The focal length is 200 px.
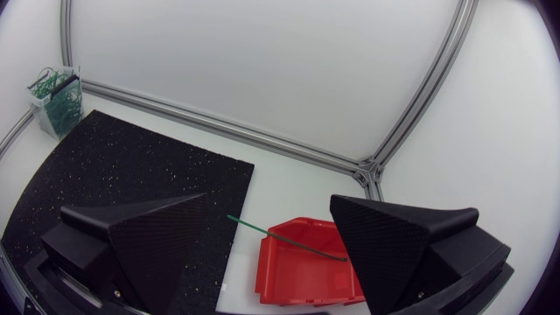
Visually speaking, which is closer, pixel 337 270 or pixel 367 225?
pixel 367 225

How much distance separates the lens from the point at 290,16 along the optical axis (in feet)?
1.254

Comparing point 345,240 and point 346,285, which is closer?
point 345,240

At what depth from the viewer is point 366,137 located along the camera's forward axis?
22.12 inches

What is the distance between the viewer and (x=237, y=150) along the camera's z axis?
1.823 ft

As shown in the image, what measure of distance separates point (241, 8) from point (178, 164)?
405 mm

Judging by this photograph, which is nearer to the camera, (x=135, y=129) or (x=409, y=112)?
(x=409, y=112)

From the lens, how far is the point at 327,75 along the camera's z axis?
1.525ft

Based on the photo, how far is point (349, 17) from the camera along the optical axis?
359mm

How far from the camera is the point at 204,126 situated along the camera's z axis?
57.2cm

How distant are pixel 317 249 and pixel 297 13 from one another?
526 millimetres

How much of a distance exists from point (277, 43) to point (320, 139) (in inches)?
12.18

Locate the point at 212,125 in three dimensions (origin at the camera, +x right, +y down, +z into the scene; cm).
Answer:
(-17.5, -6.5, 56.3)

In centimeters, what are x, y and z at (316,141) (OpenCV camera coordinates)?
(13.6, -1.9, 60.0)

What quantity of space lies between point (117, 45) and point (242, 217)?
678 mm

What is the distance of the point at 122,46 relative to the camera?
0.458 meters

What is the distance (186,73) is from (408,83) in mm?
622

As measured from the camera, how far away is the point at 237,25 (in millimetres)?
411

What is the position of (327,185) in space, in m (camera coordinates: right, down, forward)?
(0.162, 0.109, 0.555)

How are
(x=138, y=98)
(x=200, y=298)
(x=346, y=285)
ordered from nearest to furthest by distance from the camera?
(x=200, y=298), (x=346, y=285), (x=138, y=98)

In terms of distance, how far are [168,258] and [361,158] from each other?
64.5cm

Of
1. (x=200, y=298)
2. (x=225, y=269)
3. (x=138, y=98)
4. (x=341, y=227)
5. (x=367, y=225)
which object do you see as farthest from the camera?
(x=138, y=98)

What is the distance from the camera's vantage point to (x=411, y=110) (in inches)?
17.29
